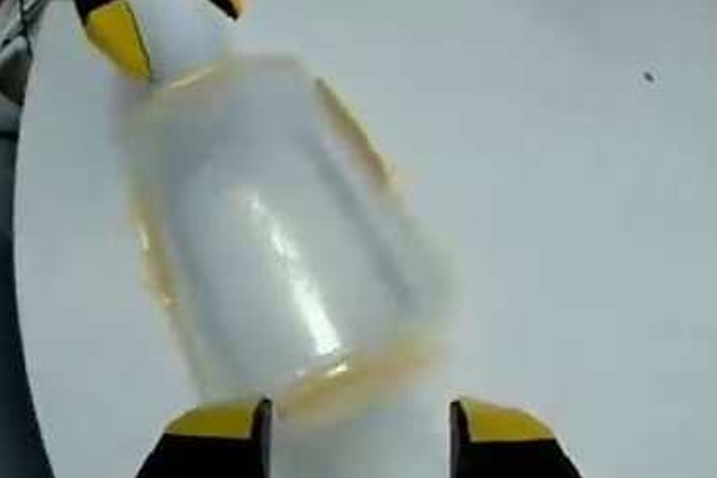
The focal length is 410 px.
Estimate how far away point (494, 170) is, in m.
0.262
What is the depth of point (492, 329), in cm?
21.4
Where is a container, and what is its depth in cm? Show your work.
Pixel: (278, 238)
Endpoints: (156, 289), (392, 189)
Size in pixels = √((392 - 156)² + (289 - 189)²) = 256 px
Real size ≈ 15.7 cm
Depth = focal length · real size / size in pixels = 410 · 15.7 / 256 = 25.1 cm
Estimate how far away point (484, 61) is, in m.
0.312
